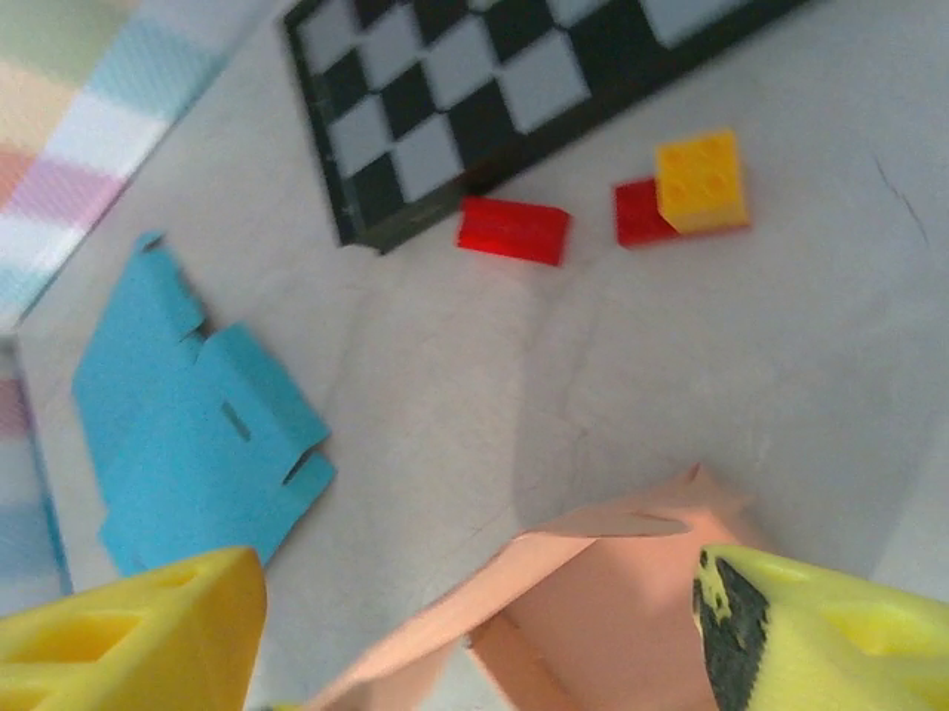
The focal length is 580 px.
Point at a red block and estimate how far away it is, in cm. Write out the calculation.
Pixel: (506, 228)
Edge pixels: (463, 219), (564, 238)
Span in pixels = sqrt((564 - 463)**2 + (238 - 219)**2) = 103 px
True span ~ 6.3 cm
Depth = focal length * true span / span in pixels = 580 * 6.3 / 103 = 35.5 cm
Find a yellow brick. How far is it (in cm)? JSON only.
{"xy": [700, 184], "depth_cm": 24.5}
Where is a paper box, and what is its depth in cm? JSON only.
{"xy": [574, 618], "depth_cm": 32.9}
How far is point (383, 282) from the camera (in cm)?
41.1
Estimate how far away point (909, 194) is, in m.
0.26
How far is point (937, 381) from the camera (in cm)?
25.1
